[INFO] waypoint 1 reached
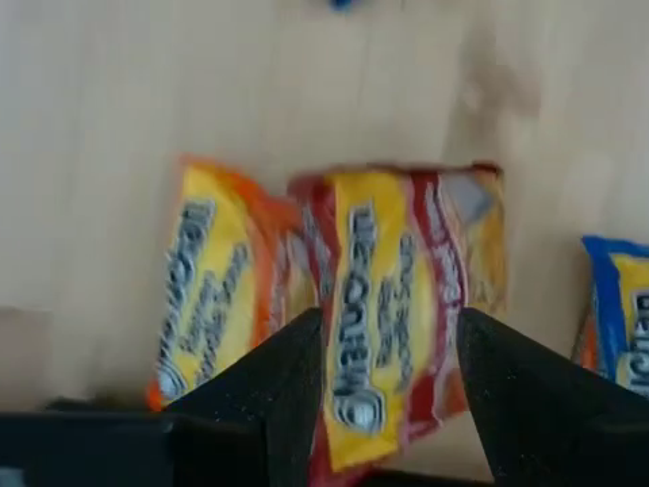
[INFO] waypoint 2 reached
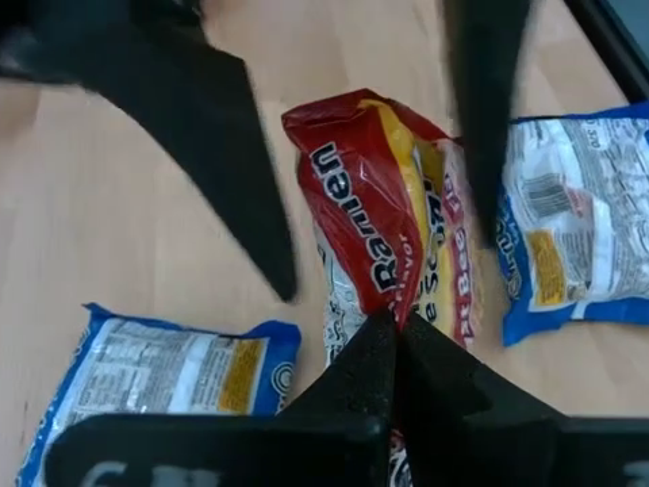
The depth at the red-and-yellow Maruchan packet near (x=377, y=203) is 4 inches.
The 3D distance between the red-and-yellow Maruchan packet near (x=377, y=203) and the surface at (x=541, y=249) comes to 6 inches.
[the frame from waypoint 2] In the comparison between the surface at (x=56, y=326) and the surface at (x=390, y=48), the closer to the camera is the surface at (x=56, y=326).
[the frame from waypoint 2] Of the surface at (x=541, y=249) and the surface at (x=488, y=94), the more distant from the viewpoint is the surface at (x=541, y=249).
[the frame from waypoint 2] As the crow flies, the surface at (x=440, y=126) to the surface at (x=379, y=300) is 9 inches.
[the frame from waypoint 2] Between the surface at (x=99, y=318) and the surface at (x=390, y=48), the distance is 11 inches.
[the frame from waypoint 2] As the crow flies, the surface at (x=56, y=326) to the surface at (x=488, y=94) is 10 inches.
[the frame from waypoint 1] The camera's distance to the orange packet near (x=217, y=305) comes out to 8 inches.
